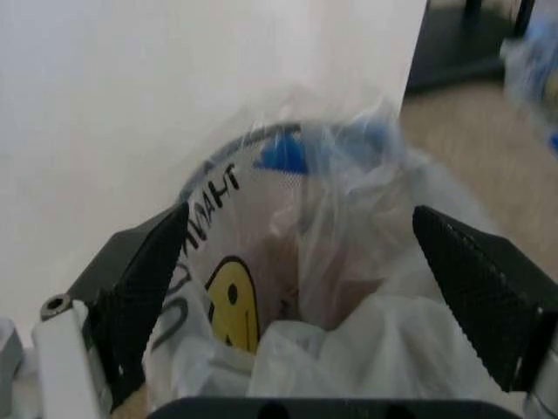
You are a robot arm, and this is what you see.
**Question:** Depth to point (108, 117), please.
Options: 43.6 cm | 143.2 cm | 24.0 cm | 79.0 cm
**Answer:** 24.0 cm

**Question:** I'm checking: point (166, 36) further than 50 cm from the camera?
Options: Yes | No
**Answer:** No

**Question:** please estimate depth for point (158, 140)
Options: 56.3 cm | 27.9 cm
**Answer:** 27.9 cm

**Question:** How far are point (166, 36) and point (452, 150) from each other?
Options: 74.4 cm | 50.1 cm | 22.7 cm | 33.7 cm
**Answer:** 74.4 cm

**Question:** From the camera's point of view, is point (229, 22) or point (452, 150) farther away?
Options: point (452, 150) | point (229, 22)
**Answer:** point (452, 150)

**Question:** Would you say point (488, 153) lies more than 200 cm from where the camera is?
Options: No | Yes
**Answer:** No

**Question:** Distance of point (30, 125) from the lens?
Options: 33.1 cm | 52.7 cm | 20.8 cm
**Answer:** 20.8 cm

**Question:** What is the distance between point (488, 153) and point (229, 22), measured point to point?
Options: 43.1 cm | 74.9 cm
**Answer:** 74.9 cm

